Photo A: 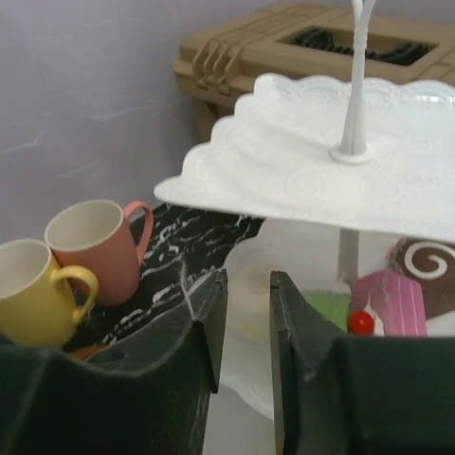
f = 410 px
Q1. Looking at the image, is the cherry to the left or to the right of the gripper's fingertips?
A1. Right

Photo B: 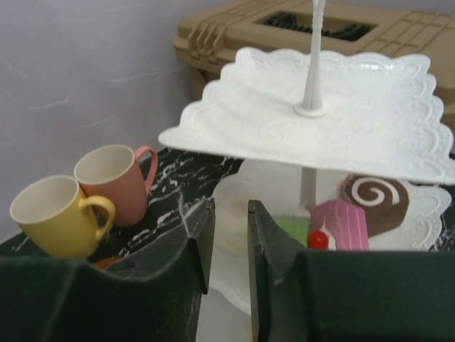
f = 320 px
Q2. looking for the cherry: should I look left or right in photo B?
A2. Right

